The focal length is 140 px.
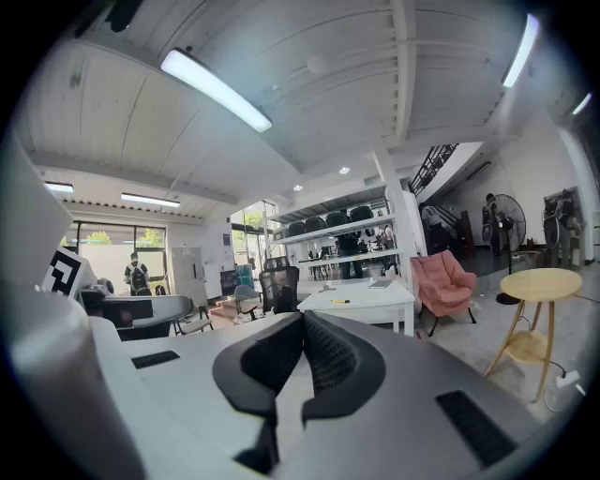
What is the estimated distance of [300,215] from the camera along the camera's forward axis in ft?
8.45

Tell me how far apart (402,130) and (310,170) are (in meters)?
1.81

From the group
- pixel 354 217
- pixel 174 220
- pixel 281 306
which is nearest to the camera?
pixel 281 306

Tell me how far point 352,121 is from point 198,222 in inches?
205.96

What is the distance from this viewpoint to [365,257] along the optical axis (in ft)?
5.70

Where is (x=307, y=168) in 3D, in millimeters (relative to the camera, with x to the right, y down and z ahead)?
(75, -1521, 2714)

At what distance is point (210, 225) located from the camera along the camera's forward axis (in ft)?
14.78

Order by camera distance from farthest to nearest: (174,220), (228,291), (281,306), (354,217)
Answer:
1. (228,291)
2. (174,220)
3. (354,217)
4. (281,306)

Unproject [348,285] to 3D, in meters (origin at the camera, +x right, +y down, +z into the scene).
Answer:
(0.477, 0.460, 1.437)

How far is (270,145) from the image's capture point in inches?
73.17

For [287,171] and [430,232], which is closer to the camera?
[287,171]

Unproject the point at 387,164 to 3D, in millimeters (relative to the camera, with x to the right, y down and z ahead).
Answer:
(1412, -1305, 1998)

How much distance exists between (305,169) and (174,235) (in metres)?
4.21

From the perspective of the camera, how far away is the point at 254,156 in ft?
7.26

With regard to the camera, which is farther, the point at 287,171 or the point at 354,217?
the point at 287,171

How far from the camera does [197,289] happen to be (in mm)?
3590

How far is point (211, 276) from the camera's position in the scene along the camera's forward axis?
422.6 centimetres

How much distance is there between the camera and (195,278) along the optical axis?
362.7 cm

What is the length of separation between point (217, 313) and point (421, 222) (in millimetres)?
6188

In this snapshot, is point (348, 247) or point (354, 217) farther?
point (348, 247)

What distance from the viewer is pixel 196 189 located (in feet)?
8.63

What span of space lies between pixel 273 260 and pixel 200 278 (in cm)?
347.9

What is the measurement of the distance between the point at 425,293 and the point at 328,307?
150.9 cm
